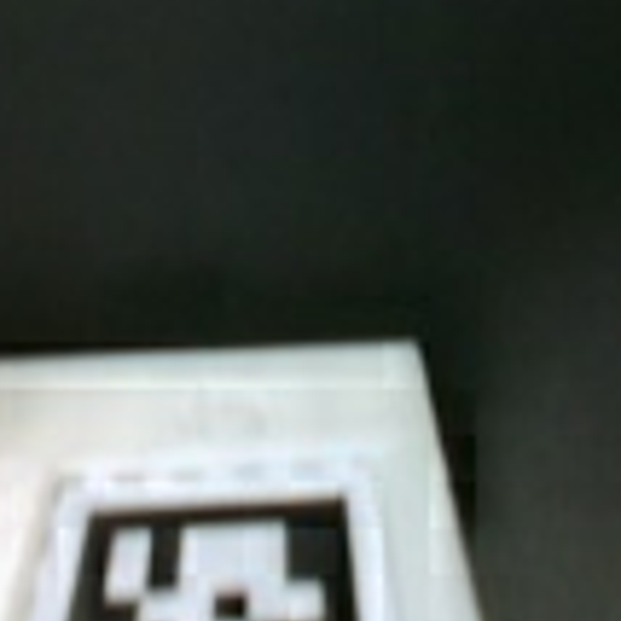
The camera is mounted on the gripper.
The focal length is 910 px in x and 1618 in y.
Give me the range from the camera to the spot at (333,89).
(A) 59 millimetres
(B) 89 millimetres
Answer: (B) 89 millimetres
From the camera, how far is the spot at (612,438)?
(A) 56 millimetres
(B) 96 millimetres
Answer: (B) 96 millimetres
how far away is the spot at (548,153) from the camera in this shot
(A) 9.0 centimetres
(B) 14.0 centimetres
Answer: (A) 9.0 centimetres
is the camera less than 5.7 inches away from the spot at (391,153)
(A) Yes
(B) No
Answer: (A) Yes
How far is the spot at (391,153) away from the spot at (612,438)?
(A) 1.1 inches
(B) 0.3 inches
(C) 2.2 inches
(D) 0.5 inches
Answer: (A) 1.1 inches
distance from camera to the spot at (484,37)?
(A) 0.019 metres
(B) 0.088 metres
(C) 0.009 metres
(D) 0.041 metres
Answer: (B) 0.088 metres
